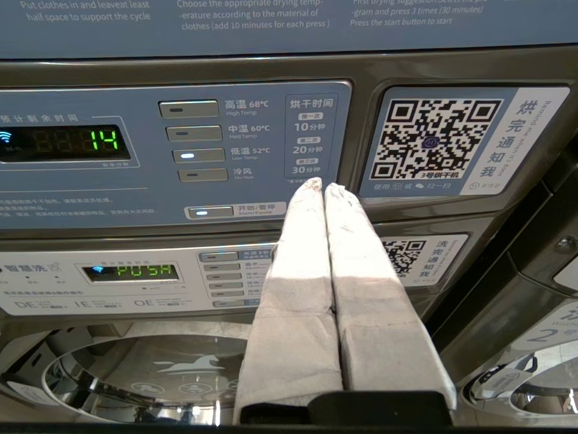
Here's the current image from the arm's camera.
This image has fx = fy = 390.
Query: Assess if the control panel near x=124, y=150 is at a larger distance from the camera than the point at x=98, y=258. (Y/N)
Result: N.
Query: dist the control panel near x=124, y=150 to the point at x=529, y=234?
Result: The distance is about 0.382 meters.
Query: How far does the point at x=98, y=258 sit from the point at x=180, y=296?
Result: That's roughly 0.079 meters.
